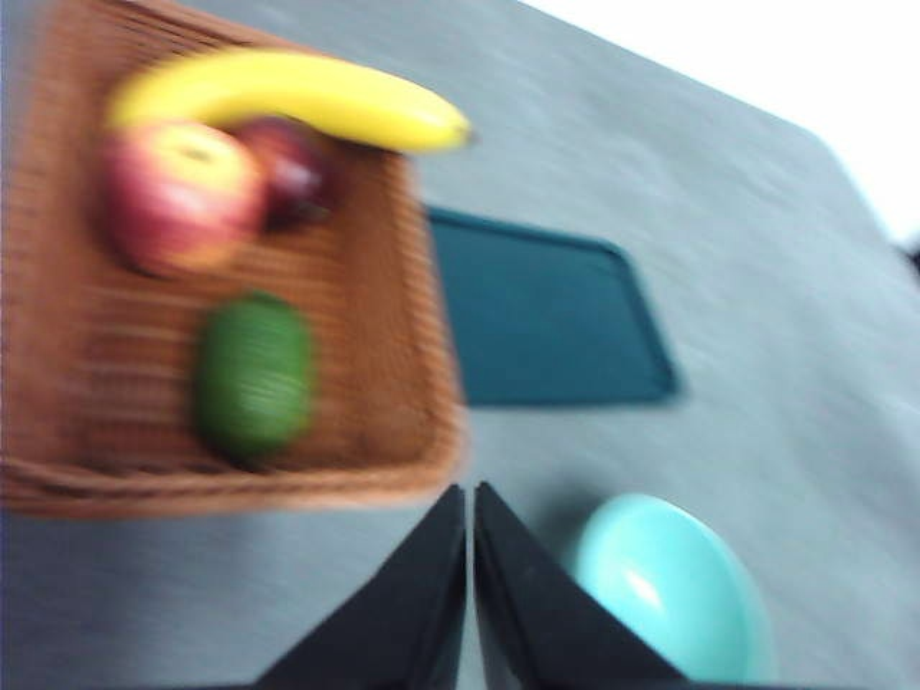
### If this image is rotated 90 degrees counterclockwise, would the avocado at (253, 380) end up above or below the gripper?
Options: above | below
below

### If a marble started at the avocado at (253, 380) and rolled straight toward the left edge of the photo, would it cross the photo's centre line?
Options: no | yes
no

